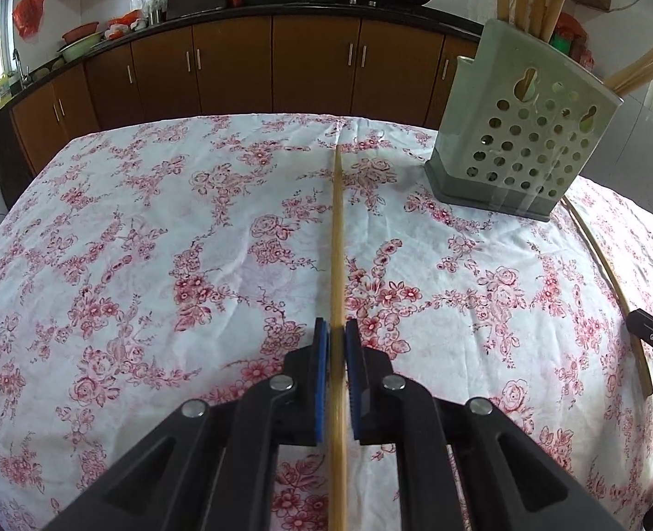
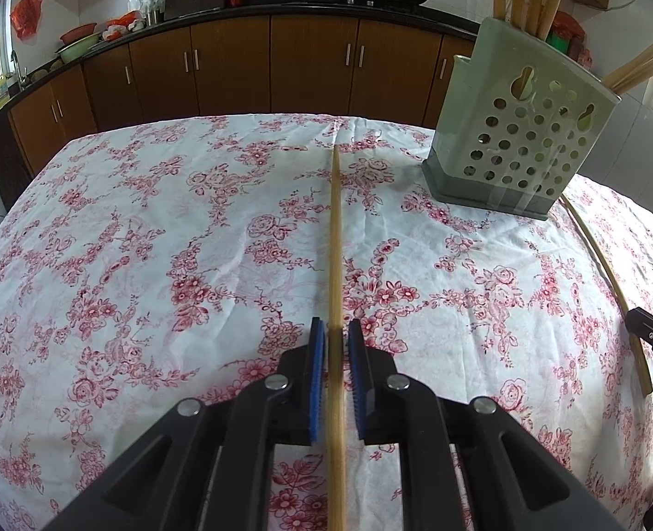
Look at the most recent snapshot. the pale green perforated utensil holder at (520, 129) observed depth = 6 inches
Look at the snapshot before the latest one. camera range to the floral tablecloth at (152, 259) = 6 inches
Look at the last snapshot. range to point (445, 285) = 6 inches
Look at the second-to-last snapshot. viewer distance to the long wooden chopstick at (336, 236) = 7 inches
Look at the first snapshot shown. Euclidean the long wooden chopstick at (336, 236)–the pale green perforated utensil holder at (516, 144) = 6 inches
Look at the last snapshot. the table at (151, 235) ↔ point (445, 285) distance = 7 inches
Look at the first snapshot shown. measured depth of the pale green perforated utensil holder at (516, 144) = 6 inches
